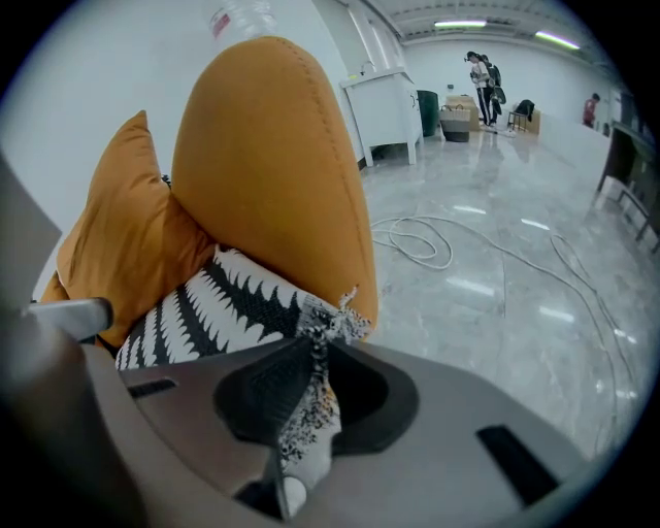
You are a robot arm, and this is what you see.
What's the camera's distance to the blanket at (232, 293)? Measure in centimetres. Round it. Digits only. 16
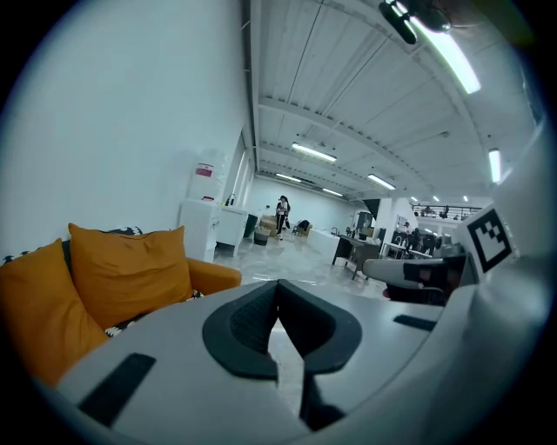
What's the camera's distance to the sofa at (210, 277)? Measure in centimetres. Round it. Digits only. 62
